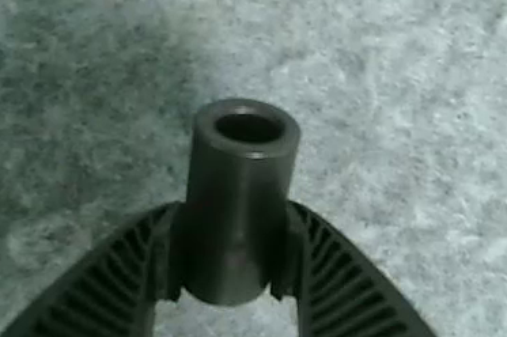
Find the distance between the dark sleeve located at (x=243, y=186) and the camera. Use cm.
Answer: Approximately 10.7 cm.
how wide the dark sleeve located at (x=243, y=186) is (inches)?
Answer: Close to 0.7 in.
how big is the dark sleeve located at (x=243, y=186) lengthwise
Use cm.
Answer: 4.0 cm, roughly.
